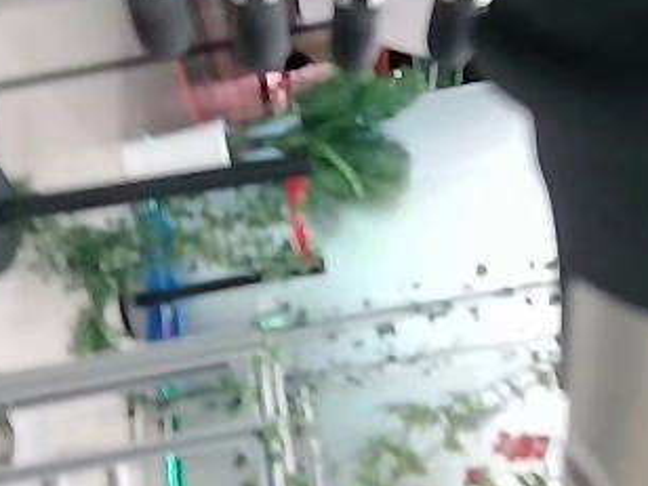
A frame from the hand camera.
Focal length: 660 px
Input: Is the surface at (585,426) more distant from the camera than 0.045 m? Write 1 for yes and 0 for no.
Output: 1
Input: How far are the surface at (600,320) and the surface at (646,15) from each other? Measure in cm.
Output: 3.9 cm
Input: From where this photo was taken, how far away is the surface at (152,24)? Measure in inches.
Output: 6.7 in
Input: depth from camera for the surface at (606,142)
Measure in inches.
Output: 2.8 in
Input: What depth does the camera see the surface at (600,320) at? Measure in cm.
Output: 8.5 cm
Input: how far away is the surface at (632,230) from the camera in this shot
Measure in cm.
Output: 7.5 cm
